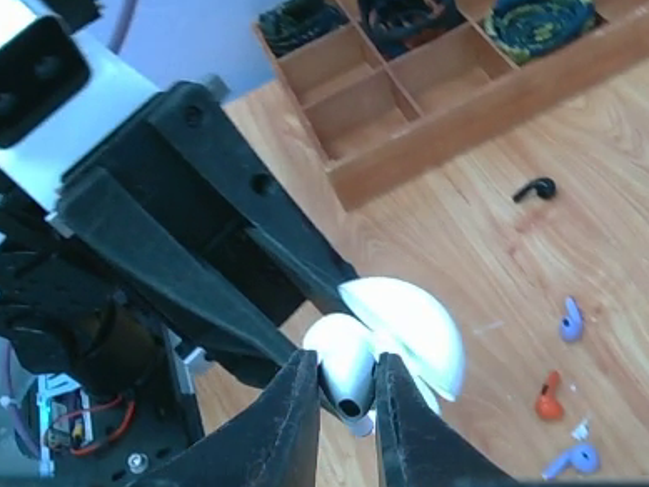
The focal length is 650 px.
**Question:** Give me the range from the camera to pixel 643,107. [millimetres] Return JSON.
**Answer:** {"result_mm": 507}

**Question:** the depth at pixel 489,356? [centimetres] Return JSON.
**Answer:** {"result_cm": 42.2}

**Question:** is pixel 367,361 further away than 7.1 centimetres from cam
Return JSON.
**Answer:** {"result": true}

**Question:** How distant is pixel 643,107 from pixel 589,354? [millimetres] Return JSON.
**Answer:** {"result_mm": 228}

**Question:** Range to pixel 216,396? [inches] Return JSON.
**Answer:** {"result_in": 18.9}

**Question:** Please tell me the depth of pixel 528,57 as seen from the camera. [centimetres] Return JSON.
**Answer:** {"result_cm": 51.9}

